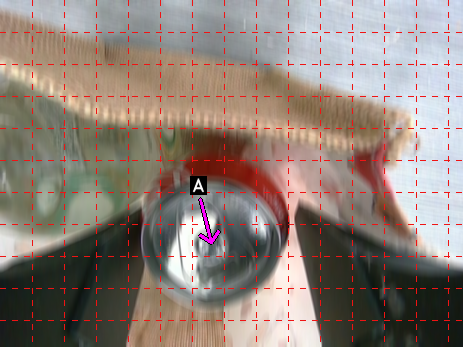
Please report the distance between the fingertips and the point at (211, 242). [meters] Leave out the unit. 0.038
